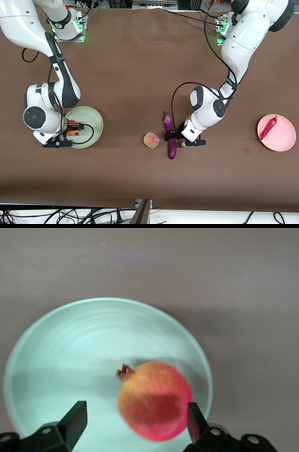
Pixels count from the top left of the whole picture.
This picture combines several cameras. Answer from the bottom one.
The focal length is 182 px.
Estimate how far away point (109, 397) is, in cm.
22.6
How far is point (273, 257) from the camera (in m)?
0.199
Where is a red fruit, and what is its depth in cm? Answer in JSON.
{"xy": [154, 407], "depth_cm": 16.7}
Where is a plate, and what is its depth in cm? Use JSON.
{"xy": [60, 349], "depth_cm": 20.4}
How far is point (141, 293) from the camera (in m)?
0.202
